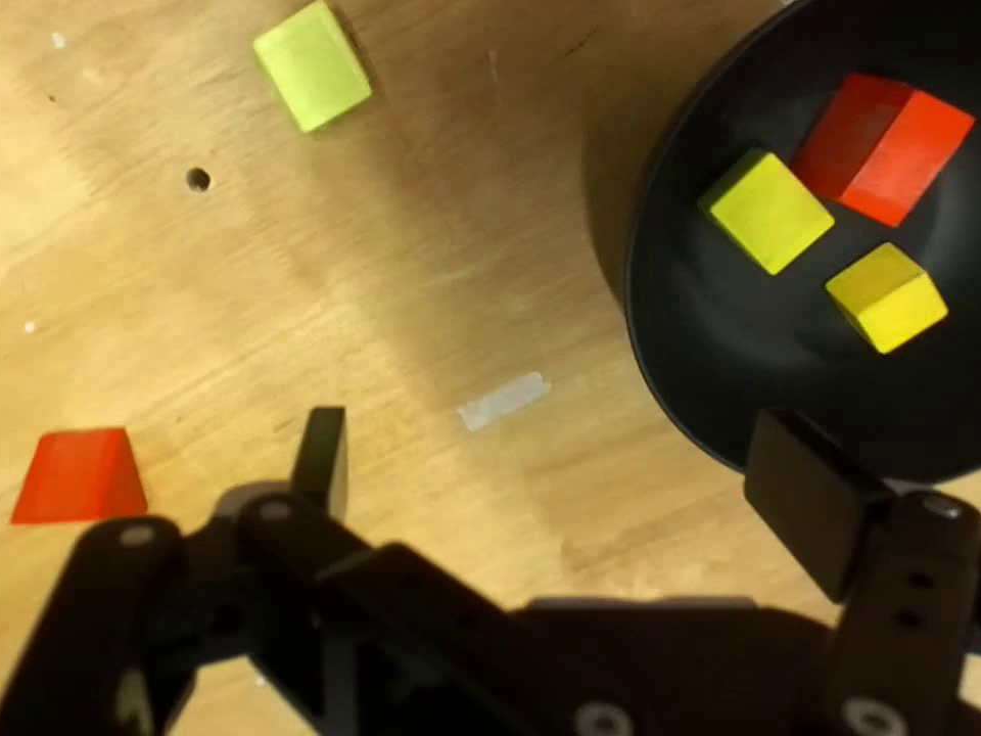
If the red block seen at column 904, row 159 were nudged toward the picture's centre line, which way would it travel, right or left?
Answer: left
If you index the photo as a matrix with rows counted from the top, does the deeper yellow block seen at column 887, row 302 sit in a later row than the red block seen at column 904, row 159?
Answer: yes
